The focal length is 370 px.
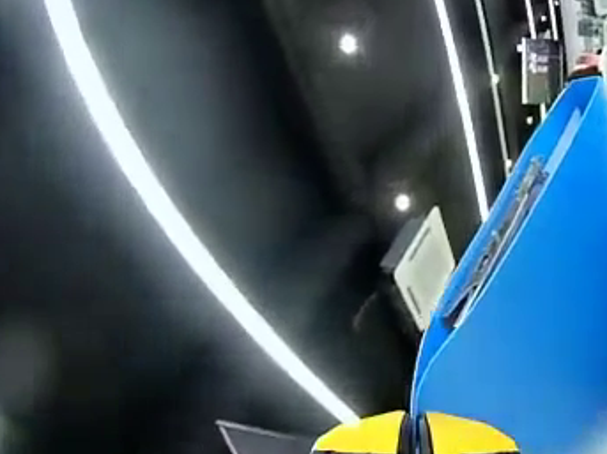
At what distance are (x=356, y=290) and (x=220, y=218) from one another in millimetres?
1463

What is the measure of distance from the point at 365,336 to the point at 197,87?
8.361 ft

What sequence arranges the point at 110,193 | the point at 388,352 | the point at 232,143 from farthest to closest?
the point at 388,352 → the point at 232,143 → the point at 110,193

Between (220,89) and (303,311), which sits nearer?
(220,89)

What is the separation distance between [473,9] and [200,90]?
394.7cm

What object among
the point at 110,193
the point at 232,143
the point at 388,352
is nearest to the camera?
the point at 110,193

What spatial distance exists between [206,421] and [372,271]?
195.6cm

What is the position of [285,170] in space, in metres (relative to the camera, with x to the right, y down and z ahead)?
(-0.135, -0.402, 2.681)

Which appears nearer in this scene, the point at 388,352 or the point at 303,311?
the point at 303,311

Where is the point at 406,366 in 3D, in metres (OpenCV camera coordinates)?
(1.078, 1.544, 3.810)

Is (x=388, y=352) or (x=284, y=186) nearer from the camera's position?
(x=284, y=186)

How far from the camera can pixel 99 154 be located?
6.068 feet

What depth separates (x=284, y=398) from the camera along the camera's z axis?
281.2 cm

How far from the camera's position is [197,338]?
2.370 meters

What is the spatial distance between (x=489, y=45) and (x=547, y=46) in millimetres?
2139

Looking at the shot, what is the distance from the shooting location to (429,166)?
12.405 ft

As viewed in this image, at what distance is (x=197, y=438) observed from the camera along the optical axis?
2333 mm

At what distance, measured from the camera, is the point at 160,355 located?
2204mm

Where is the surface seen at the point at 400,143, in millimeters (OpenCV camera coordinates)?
(907, -806, 3450)

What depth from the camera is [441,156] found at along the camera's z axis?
3913 mm

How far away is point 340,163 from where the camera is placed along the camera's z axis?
3.008m

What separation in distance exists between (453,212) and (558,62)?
2204 millimetres

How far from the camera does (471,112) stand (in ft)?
13.769
